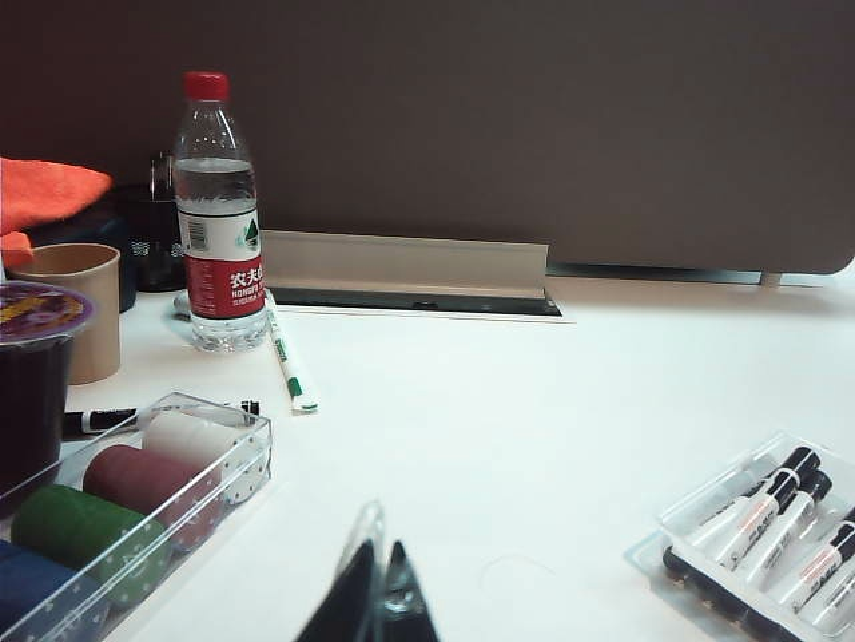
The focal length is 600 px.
<question>From the jaws, how far left or right is the box @ [167, 474]?</question>
<answer>It comes to 13.3 cm to the left.</answer>
<question>Report the depth value at the green-and-white pen @ [301, 400].</question>
<answer>Roughly 45.6 cm.</answer>
<question>How far in front of the end effector tip, along its axis, is the box @ [167, 474]?</question>
<answer>17.2 cm more.</answer>
